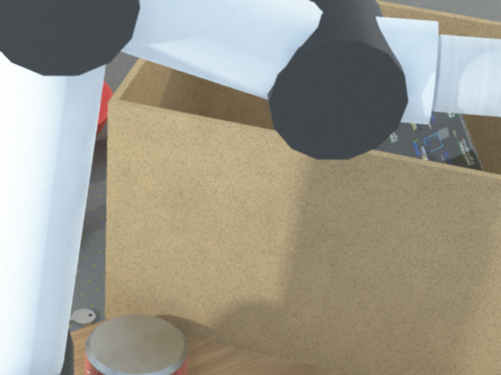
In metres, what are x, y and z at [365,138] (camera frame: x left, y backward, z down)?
(-0.076, -1.001, -0.032)

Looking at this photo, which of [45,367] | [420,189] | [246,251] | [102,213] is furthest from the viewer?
[102,213]

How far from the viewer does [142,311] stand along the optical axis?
4.325 ft

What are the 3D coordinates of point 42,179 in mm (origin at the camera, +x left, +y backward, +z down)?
(129, -946, -5)

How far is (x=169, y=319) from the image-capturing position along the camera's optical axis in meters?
1.315

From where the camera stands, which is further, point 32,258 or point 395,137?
point 395,137

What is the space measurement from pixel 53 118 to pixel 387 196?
353 millimetres

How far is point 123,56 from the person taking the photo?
172.4cm

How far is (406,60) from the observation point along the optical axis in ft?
3.238

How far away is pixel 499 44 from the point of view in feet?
3.288

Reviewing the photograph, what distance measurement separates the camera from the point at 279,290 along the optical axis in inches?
49.85

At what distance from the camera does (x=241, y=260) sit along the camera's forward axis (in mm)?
1260

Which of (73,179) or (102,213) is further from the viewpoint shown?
(102,213)

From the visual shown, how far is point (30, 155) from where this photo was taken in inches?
36.81

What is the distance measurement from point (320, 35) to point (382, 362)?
1.313ft

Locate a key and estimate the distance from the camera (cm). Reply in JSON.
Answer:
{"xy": [83, 317], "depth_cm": 132.7}

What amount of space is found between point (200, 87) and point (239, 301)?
0.915ft

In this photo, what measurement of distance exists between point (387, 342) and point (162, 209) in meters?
0.216
